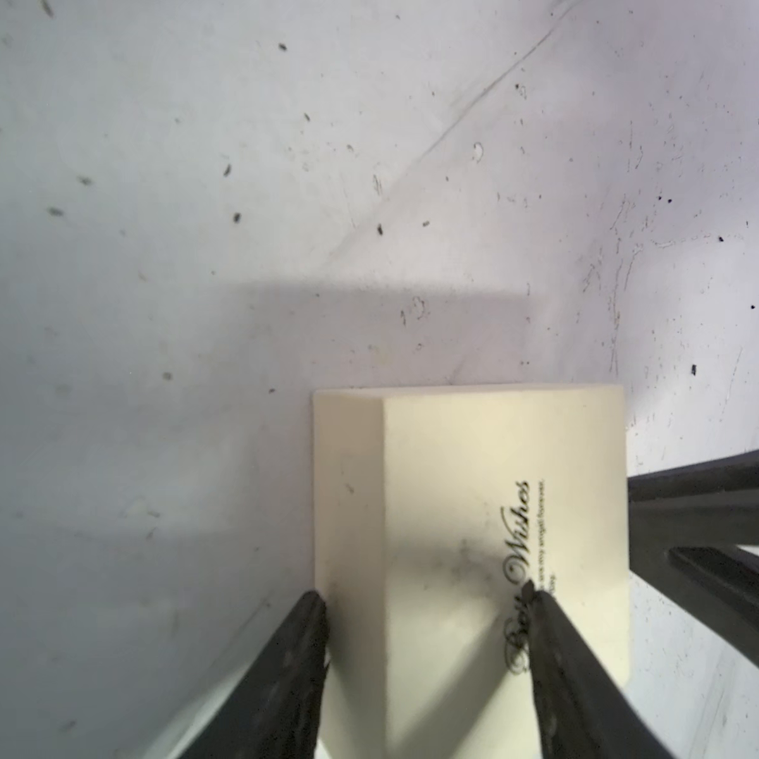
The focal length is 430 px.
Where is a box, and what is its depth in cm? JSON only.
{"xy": [493, 485], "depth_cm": 9.0}
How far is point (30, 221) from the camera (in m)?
0.07
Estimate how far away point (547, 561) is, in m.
0.10
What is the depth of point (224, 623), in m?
0.09
